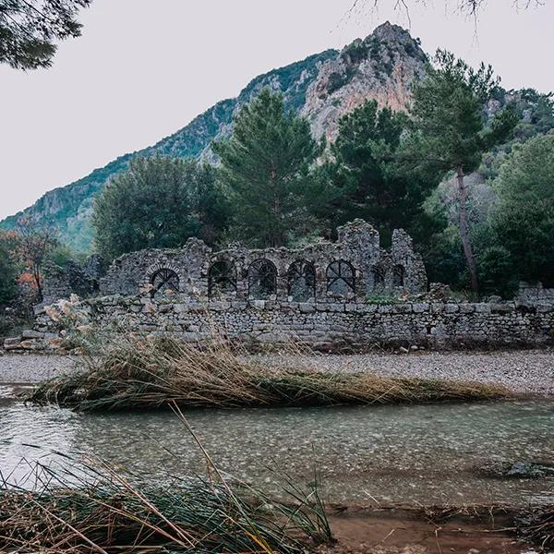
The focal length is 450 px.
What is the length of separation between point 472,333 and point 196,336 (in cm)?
739

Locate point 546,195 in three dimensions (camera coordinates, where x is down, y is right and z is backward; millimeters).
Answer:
(-4837, 15932, -26469)

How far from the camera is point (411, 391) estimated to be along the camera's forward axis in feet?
21.3

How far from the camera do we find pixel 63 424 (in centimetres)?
532

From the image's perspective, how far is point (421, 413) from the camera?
574cm

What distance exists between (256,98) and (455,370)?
2255 centimetres

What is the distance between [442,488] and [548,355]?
29.6ft

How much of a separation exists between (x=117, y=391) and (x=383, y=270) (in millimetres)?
18103

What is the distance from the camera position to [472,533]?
2605 millimetres

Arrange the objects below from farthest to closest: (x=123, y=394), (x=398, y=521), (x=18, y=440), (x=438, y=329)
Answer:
(x=438, y=329) → (x=123, y=394) → (x=18, y=440) → (x=398, y=521)

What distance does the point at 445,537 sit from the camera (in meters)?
2.56

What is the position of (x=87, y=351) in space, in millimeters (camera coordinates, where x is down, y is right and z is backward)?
(1134, -2896, -6824)

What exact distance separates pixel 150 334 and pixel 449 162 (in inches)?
658

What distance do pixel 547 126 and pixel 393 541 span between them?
184 ft

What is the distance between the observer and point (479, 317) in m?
12.0

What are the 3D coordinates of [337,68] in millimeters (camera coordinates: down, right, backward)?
(-31459, 9138, -67562)

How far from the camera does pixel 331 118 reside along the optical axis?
200 feet

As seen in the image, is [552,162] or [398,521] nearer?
[398,521]

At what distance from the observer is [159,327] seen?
13211 millimetres

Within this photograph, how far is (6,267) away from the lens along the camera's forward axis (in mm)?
22406

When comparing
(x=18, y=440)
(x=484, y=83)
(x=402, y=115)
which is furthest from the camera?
(x=402, y=115)

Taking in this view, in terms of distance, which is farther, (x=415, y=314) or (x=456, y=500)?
(x=415, y=314)

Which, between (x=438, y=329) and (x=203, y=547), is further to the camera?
(x=438, y=329)
